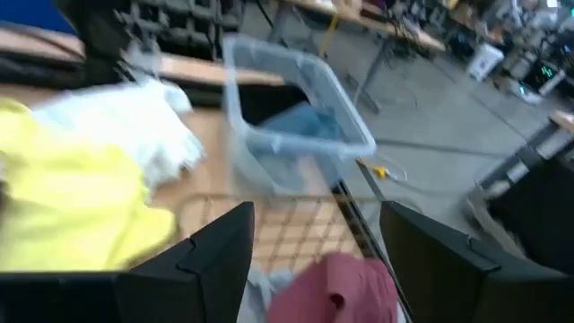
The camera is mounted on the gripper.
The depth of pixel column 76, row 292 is 4 cm.
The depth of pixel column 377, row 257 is 41 cm.
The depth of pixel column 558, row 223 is 174 cm.
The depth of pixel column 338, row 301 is 23 cm.
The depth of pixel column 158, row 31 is 190 cm.
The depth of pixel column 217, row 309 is 7 cm.
